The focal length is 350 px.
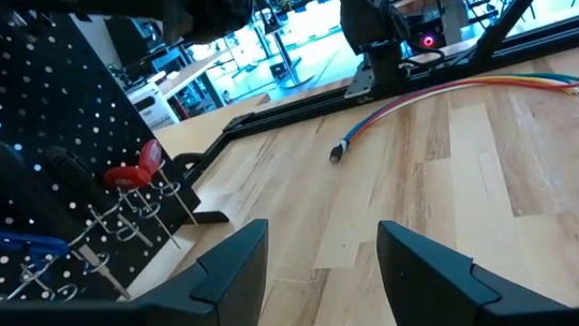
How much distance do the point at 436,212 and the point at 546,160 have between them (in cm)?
11.6

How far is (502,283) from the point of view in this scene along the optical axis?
63 millimetres

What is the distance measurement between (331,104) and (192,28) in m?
0.386

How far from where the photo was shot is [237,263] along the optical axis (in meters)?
0.074

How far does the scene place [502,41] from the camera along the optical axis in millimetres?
534

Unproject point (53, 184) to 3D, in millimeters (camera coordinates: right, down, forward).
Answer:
(-229, 21, 335)

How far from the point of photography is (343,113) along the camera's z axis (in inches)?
25.13

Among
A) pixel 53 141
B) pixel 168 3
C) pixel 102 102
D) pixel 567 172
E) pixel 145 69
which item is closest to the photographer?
pixel 168 3

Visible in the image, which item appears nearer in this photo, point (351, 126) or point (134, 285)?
point (134, 285)

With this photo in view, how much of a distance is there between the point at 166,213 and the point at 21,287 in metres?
0.171

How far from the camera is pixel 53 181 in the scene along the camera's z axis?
1.099 feet

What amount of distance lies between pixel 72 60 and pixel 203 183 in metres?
0.308

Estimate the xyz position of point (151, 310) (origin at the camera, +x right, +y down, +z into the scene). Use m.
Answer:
(-0.015, 0.016, 0.037)

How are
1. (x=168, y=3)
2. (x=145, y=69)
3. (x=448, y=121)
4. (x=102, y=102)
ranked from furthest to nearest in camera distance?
(x=145, y=69), (x=448, y=121), (x=102, y=102), (x=168, y=3)

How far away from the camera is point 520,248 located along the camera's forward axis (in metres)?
0.262

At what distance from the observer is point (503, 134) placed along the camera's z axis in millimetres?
388

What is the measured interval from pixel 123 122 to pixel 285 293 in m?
0.276

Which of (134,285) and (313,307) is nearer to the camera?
(313,307)

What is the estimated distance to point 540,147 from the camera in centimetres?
34.5

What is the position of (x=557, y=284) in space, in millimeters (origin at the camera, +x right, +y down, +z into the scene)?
(181, 82, 228)

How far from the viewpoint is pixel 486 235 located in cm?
28.6

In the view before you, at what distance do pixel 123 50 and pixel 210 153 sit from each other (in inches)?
125.54
